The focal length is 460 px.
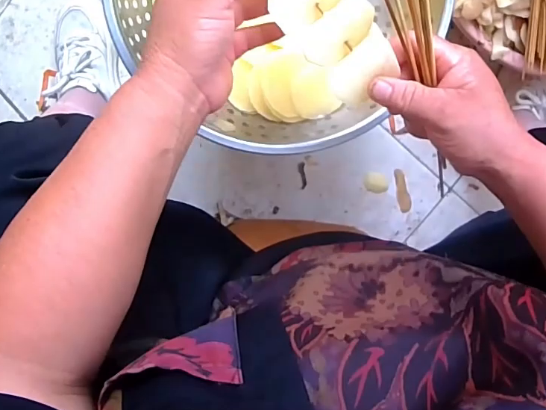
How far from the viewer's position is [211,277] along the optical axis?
0.425 meters

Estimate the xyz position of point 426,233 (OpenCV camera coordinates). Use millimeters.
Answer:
(273, 59, 803)

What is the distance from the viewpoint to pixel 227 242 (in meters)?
0.481

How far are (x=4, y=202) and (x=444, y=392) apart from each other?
0.919ft

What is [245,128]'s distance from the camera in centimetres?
43.8

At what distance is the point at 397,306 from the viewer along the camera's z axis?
0.271 meters

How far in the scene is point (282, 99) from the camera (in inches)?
17.36

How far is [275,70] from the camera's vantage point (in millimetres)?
429

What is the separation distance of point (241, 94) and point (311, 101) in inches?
2.76

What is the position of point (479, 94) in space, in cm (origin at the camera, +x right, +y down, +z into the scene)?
(13.5, -6.9, 27.4)

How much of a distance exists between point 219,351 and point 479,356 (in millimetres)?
137

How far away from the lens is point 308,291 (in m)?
0.293

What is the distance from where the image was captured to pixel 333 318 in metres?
0.267

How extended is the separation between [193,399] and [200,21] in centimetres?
20.9

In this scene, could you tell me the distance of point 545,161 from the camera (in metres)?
0.283

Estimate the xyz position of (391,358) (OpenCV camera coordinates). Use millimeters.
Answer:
(61, 87, 237)
